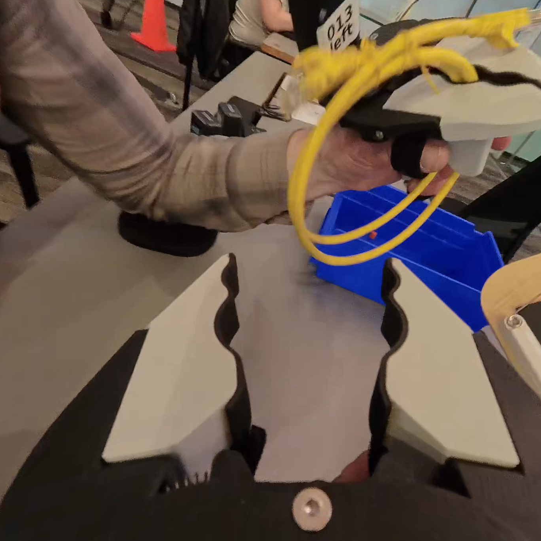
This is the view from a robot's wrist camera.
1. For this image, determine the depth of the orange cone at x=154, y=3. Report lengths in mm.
I'd estimate 3099 mm.
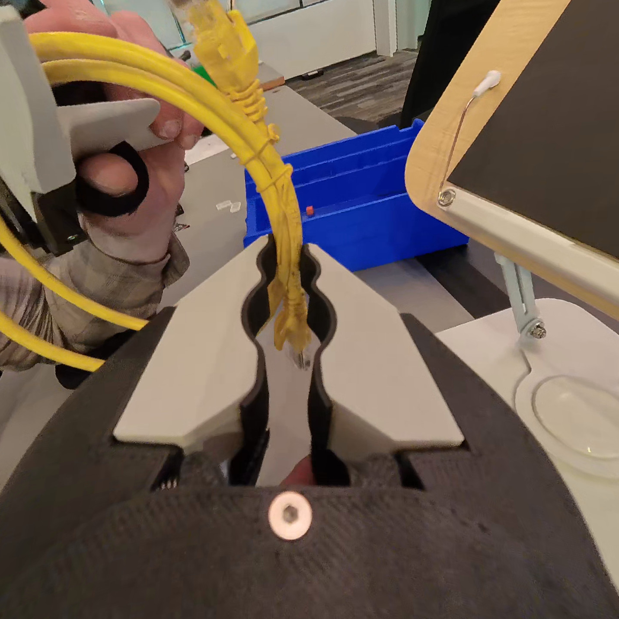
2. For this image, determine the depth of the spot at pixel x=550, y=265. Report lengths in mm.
I'd estimate 174 mm.
